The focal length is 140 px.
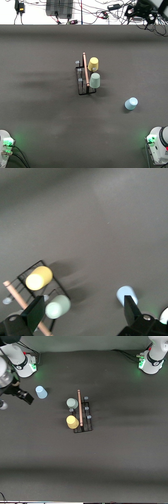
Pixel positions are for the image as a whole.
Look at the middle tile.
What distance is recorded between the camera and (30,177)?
53.8 centimetres

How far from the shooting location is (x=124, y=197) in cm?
55.3

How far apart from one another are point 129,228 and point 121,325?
1.568 feet

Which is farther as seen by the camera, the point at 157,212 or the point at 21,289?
the point at 21,289

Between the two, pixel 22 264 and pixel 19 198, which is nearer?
pixel 19 198

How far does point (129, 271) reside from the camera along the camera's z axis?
61.2cm

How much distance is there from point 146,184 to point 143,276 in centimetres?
40.5

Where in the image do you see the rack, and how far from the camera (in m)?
(21, 277), 0.611 m

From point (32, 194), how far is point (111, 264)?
0.443 metres

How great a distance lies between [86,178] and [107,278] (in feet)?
1.424

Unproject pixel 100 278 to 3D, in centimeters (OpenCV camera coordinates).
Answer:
(7.5, 12.1, 61.7)

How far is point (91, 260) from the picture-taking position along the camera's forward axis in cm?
60.1

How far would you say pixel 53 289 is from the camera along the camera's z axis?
2.046 ft

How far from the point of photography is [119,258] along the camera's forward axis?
1.971 feet

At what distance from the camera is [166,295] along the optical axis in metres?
0.637

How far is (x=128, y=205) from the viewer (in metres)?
0.559

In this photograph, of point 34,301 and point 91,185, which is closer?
point 34,301

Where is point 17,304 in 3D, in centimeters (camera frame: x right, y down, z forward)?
(-30.8, 24.2, 63.6)
